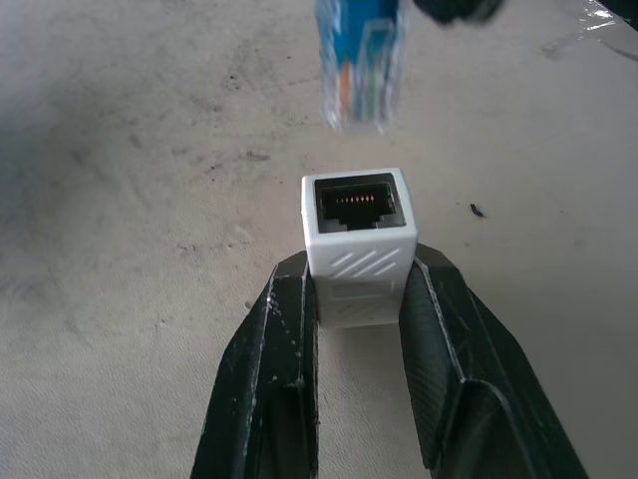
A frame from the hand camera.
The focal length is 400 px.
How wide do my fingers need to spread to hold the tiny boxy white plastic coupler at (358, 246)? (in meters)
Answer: 0.021 meters or so.
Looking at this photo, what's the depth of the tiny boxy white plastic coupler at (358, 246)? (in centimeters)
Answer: Somewhere near 7.6 centimeters.
